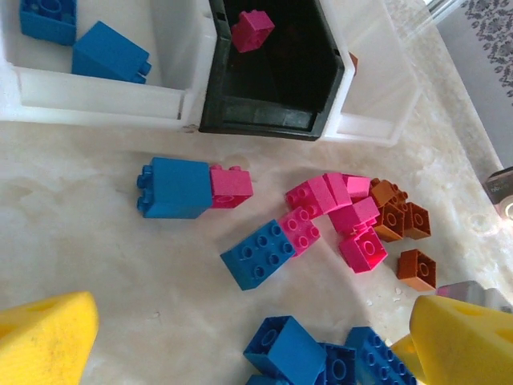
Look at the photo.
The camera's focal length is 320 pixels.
| the flat blue brick located at (258,255) offset from the fingertips along pointing direction | 117 mm |
| the small pink brick located at (230,186) left/right from fingers | left: 16 mm |
| lens-to-blue block distance | 201 mm |
| the blue block left/right from fingers | left: 50 mm |
| the flat blue brick located at (258,255) L-R distance from jaws | right: 4 mm |
| axial distance tip to the small pink brick located at (230,186) | 134 mm |
